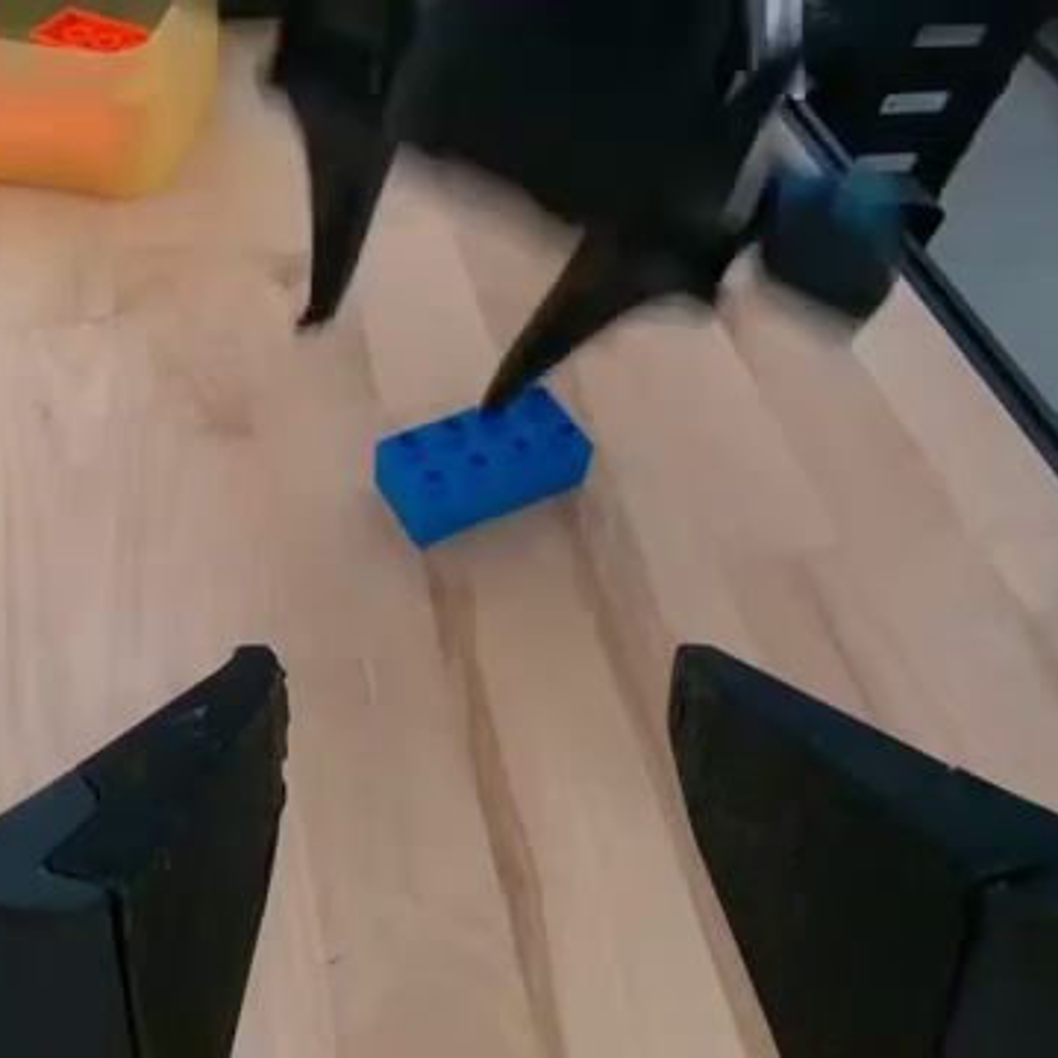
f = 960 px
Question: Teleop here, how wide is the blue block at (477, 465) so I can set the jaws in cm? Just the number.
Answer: 3.4

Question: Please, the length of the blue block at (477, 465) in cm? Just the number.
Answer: 6.4

